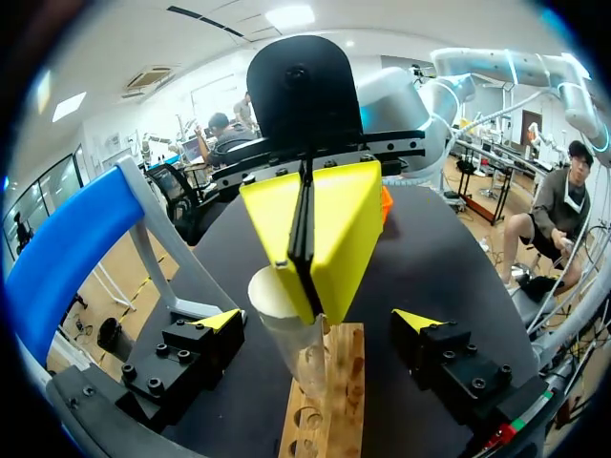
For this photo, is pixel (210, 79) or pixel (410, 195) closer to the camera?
pixel (410, 195)
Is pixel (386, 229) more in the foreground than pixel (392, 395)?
no
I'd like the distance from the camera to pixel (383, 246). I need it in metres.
about 0.394 m
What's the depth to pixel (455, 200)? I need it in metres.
about 1.852 m
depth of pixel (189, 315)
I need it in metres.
about 0.283 m
